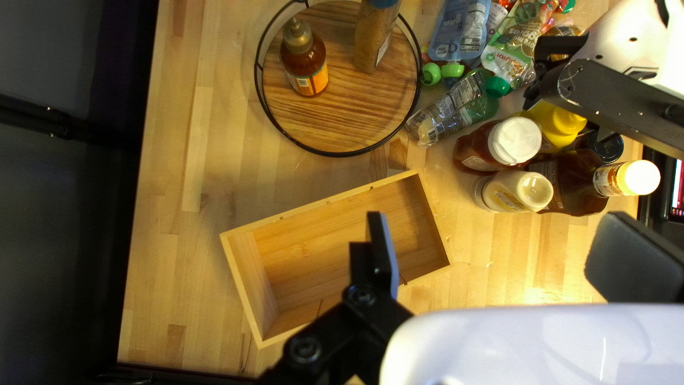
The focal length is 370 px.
Query: Between the point at (207, 119) and the point at (304, 65), what's closest to the camera? Reply in plain English.
Result: In this photo, of the point at (207, 119) and the point at (304, 65), the one closer to the camera is the point at (304, 65).
Query: What's the distance to the point at (626, 297) from the camera position, in centimeters? A rough figure will do. Reply in plain English.
Result: The point at (626, 297) is at a depth of 13 cm.
Query: So which is further, the cream-colored bottle @ (514, 193) or the point at (518, 19)? Reply in plain English.
Result: Of the cream-colored bottle @ (514, 193) and the point at (518, 19), the more remote from the camera is the point at (518, 19).
Query: Estimate depth: the ketchup bottle @ (498, 145). I need it in centimeters. A rough figure will do. Reply in plain English.
Result: The distance from the camera to the ketchup bottle @ (498, 145) comes out to 43 cm.
Query: Could you figure out which of the point at (328, 97) and the point at (523, 195) is farther away? Reply in plain English.
Result: Of the point at (328, 97) and the point at (523, 195), the one sitting further away is the point at (328, 97).
